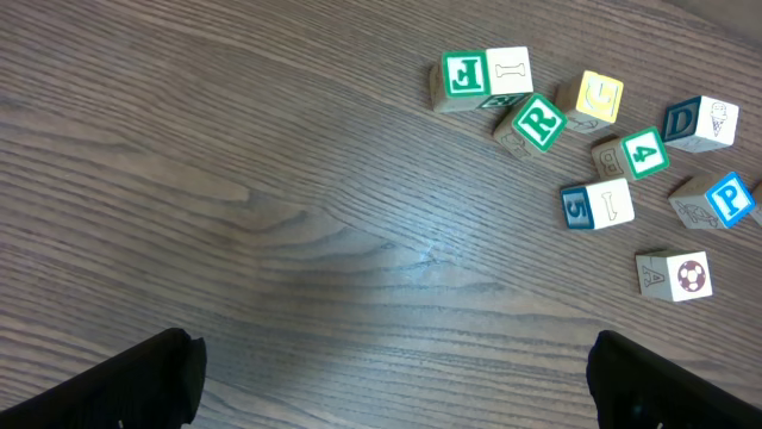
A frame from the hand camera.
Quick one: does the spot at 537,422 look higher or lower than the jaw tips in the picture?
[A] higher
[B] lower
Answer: [B] lower
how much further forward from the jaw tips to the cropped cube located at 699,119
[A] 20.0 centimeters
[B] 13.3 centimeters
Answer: [A] 20.0 centimeters
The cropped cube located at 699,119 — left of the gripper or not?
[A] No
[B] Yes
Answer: [A] No
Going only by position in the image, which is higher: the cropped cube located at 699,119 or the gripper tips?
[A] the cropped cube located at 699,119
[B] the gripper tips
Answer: [A] the cropped cube located at 699,119
